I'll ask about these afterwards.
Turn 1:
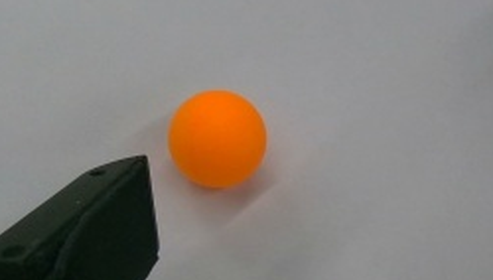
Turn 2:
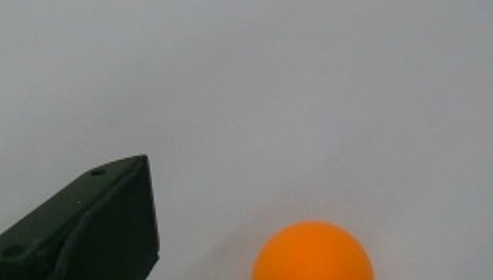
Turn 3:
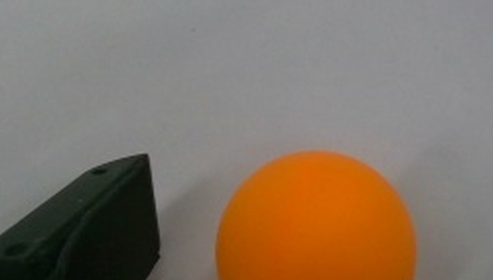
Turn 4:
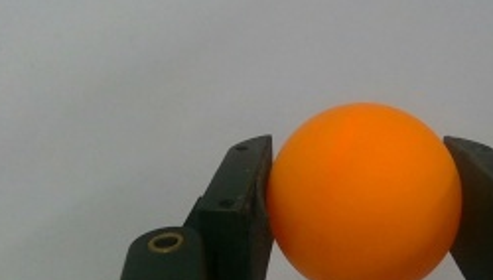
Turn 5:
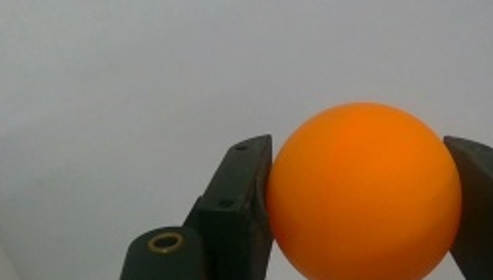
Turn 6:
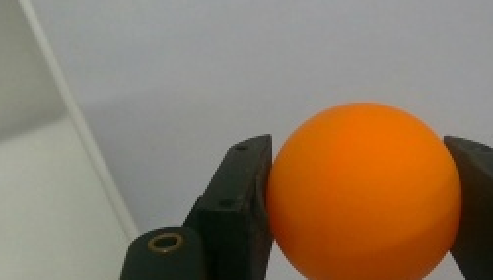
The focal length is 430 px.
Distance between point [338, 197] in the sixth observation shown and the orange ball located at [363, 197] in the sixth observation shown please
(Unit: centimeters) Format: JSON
{"value_cm": 0.4}
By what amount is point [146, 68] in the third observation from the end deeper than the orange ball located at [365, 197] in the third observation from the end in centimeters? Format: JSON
{"value_cm": 14.5}
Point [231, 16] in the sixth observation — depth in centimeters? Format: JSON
{"value_cm": 27.7}
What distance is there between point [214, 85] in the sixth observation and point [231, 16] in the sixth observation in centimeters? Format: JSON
{"value_cm": 5.2}
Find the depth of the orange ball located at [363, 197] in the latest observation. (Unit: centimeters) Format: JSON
{"value_cm": 7.2}
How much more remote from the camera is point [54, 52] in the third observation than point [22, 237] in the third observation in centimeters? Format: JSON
{"value_cm": 6.9}
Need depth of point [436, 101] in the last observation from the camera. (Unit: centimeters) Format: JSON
{"value_cm": 25.3}
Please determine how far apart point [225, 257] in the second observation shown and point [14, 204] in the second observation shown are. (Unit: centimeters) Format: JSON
{"value_cm": 8.2}
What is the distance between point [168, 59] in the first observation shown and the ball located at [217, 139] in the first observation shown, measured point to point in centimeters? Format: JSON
{"value_cm": 8.1}
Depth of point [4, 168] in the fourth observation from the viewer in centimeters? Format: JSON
{"value_cm": 19.5}
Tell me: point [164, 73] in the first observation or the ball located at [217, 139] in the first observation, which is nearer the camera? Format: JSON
{"value": "ball located at [217, 139] in the first observation"}
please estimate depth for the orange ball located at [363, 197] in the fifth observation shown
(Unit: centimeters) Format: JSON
{"value_cm": 7.2}
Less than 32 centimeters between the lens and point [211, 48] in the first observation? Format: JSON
{"value": true}
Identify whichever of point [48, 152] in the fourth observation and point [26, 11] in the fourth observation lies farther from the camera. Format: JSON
{"value": "point [26, 11] in the fourth observation"}
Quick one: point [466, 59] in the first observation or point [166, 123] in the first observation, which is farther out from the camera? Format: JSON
{"value": "point [466, 59] in the first observation"}
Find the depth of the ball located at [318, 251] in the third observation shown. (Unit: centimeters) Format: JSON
{"value_cm": 7.1}
